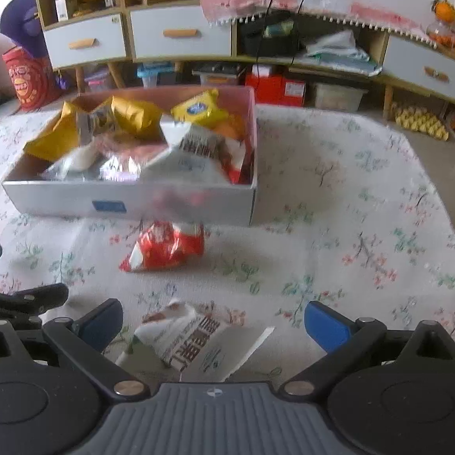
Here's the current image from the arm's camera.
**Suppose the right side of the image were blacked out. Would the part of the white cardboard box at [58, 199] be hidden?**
No.

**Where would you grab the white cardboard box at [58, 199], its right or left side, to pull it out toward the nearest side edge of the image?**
Left.

